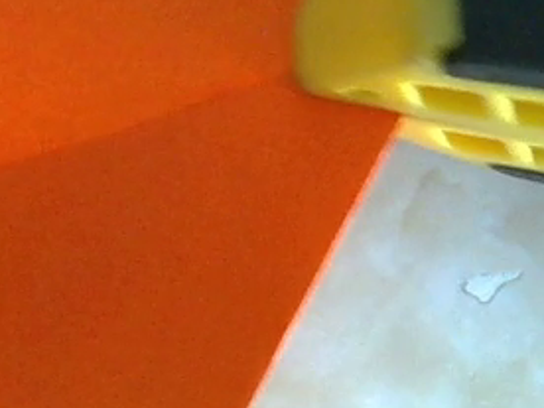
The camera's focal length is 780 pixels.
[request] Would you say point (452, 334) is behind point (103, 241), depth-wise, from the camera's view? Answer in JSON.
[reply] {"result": true}
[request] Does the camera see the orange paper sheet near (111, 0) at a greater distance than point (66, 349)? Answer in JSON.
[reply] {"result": true}
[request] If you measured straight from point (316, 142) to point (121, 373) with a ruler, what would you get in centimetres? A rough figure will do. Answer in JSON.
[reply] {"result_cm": 5}
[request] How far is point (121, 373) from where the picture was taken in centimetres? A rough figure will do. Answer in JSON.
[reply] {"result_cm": 12}
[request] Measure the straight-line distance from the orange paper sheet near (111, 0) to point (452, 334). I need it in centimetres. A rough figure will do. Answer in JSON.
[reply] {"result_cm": 11}
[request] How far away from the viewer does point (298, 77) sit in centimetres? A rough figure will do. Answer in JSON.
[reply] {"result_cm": 13}
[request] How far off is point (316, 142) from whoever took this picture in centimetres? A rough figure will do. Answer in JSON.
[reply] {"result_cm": 13}
